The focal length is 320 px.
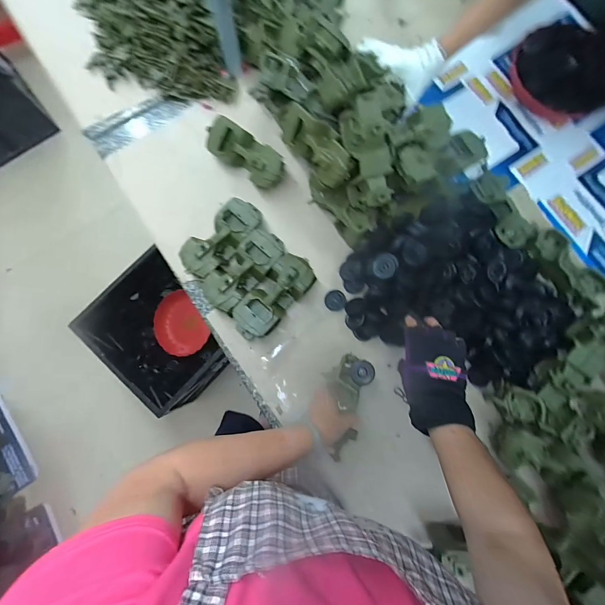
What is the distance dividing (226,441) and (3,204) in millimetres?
1885

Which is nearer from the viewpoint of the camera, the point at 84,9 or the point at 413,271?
the point at 413,271

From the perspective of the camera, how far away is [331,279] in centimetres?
70.1

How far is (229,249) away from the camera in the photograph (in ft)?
2.20

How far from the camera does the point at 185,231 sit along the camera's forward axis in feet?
2.36

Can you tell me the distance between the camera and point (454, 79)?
80.9 cm

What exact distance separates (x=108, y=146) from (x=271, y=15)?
47.6 centimetres

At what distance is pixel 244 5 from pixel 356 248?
0.60 m

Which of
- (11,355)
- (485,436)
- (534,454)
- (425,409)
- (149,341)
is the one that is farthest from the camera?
(11,355)

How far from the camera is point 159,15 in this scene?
696 millimetres

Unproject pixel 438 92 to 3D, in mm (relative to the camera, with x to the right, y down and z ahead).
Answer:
(348, -538, 816)

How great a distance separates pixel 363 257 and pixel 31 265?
1.61 metres

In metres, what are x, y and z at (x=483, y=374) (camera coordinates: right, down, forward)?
(0.375, 0.149, 0.659)

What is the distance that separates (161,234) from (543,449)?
890 mm

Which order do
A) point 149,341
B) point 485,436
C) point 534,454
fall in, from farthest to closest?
1. point 149,341
2. point 485,436
3. point 534,454

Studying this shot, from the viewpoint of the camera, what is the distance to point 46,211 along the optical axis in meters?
1.53

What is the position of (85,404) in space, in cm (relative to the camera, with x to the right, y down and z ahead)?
(-95.5, 44.7, 139.7)

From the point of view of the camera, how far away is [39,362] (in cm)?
142.7

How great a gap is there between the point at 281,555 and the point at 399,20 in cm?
114.7

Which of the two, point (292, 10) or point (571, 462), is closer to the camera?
point (571, 462)

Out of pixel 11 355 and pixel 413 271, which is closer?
pixel 413 271

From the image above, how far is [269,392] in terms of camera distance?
0.65 meters

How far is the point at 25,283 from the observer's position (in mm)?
1465
